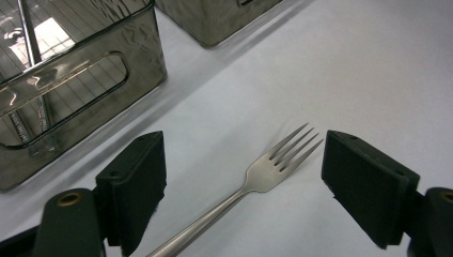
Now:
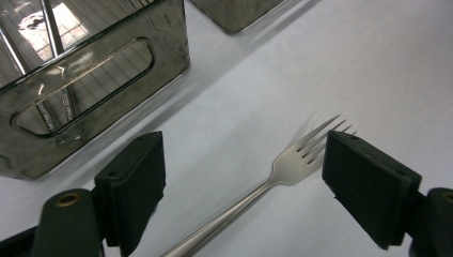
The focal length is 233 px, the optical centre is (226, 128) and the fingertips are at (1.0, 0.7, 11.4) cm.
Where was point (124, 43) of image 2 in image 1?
[99, 55]
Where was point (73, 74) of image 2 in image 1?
[48, 84]
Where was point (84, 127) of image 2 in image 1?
[60, 138]
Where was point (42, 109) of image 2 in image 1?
[16, 121]
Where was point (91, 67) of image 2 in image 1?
[66, 78]
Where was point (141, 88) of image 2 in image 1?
[118, 99]
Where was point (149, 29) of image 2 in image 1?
[124, 42]
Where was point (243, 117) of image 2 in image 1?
[218, 127]
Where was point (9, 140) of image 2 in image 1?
out of view
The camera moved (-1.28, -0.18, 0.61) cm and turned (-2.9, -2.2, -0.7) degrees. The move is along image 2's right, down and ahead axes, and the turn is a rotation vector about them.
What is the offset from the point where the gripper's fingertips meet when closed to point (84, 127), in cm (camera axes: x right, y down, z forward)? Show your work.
Same point in image 1: (60, 138)
Lens distortion: small, but the shift is too small to rely on once the turn is undone
Depth ≈ 15.5 cm
Right of the camera = (x − centre x) × depth ÷ focal length = (84 − 226) × 15.5 ÷ 233 = -9.4 cm
Down from the camera = (y − centre y) × depth ÷ focal length = (127 − 128) × 15.5 ÷ 233 = -0.1 cm
From the fingertips = (right, down, depth) − fingertips = (-9.4, -0.1, 15.5) − (1.0, 0.7, 11.4) = (-10.4, -0.8, 4.1) cm
Between the fingers? no
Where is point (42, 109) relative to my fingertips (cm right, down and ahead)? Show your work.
Same point in image 1: (16, 121)
Lens distortion: small
Corrected for the turn = (16, 121) rotated by (2.9, 2.2, 0.7) degrees = (31, 107)
Shift in x = 31 − 42 = -11 px
Pixels from centre = 31 − 226 = -195 px
Depth = (focal length × move right − pixels from centre × move ahead) ÷ shift = (233 × (-1.28) − (-195) × 0.61) ÷ (-11) = (-298.24 − (-118.95)) ÷ (-11) = -179.29 ÷ (-11) = 16.3 cm
Right of the camera ≈ -13.1 cm
Down from the camera ≈ -1.3 cm
From the fingertips = (right, down, depth) − fingertips = (-13.1, -1.3, 16.3) − (1.0, 0.7, 11.4) = (-14.1, -2.0, 4.9) cm
Between the fingers? no
